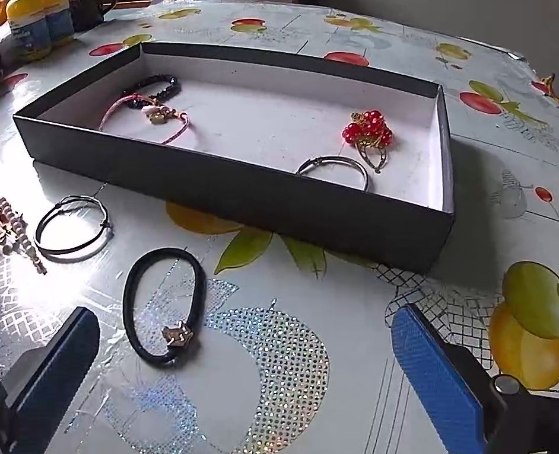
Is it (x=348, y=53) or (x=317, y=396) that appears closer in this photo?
(x=317, y=396)

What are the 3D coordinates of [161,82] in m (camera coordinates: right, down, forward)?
(-0.115, -0.144, 0.329)

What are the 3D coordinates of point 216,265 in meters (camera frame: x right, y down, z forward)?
(-0.031, 0.019, 0.177)

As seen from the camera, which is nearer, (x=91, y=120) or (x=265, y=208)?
(x=265, y=208)

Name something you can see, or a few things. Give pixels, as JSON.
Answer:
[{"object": "hair tie", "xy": [162, 305]}]

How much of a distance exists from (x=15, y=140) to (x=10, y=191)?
0.281 feet

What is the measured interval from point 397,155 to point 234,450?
21.4 centimetres

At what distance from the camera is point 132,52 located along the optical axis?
31.1 cm

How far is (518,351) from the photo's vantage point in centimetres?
14.3

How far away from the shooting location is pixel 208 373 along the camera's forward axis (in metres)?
0.136

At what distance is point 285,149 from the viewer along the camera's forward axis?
24.6 cm

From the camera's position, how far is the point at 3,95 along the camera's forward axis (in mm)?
337

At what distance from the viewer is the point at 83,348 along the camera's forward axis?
9.0 centimetres

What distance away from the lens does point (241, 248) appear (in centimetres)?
18.6

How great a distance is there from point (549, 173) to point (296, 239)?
24.4 cm

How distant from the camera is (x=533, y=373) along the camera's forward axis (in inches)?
5.29

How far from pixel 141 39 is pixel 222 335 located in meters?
0.481

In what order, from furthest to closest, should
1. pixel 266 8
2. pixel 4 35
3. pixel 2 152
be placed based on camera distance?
pixel 266 8 → pixel 4 35 → pixel 2 152
